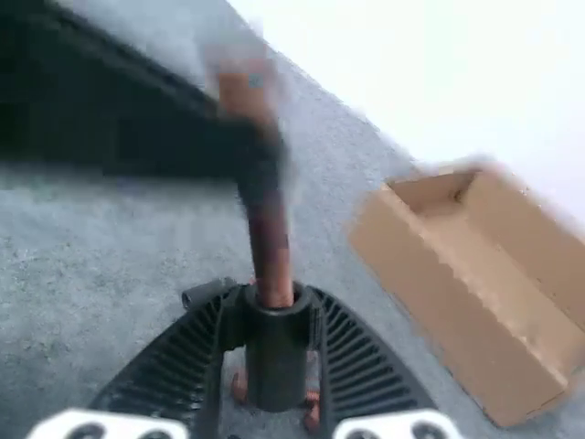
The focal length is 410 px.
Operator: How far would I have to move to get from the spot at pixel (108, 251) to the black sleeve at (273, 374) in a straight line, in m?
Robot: 0.207 m.
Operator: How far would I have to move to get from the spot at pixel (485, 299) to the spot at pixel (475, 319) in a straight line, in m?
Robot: 0.017 m.
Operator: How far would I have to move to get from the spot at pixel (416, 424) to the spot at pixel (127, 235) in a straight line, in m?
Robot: 0.274 m.
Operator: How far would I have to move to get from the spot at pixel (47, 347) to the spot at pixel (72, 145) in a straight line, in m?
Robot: 0.195 m.
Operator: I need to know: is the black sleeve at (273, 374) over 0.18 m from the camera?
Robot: No.
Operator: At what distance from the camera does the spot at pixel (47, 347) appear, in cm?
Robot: 23.3 cm.
